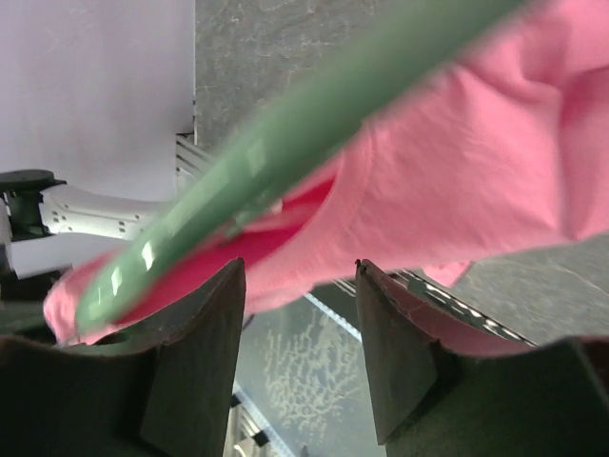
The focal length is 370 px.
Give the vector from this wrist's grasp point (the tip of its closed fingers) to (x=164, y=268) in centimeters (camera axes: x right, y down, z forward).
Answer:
(-5.7, 0.0, 0.7)

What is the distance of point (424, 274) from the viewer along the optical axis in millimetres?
390

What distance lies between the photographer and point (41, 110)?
619 mm

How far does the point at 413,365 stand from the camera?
2.83 inches

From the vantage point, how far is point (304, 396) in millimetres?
610

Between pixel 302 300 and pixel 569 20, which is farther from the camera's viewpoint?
pixel 302 300

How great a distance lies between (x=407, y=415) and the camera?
2.99 inches

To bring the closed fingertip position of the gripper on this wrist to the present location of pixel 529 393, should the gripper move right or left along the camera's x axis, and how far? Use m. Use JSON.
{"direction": "right", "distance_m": 0.027}

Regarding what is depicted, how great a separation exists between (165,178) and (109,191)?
11.5 centimetres

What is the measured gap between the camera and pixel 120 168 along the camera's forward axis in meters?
0.742

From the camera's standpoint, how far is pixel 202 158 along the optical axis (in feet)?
2.366

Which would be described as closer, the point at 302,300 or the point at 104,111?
the point at 302,300

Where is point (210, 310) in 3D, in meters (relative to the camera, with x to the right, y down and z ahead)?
(-0.024, 0.021, 0.095)

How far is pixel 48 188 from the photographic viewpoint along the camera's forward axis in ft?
1.674

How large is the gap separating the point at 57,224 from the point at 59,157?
228mm

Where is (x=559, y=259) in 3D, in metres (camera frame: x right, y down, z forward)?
(0.201, 0.023, 0.290)

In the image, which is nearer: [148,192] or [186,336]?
[186,336]

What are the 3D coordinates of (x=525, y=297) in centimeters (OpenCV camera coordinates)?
(19.0, 5.8, 31.6)

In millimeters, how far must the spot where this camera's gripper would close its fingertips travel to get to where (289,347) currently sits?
495

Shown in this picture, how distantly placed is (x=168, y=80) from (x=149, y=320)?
753 mm

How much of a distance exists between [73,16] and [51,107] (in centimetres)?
15.1

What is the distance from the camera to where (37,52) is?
58.6 cm

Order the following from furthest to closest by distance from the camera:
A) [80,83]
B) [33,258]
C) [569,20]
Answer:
[33,258] > [80,83] > [569,20]

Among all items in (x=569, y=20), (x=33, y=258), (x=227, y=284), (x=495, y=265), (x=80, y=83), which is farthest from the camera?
(x=33, y=258)

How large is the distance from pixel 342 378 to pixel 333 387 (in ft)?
0.104

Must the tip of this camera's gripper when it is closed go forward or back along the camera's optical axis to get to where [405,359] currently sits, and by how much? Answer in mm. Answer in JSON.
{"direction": "back", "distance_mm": 72}

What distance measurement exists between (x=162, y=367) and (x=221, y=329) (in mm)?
42
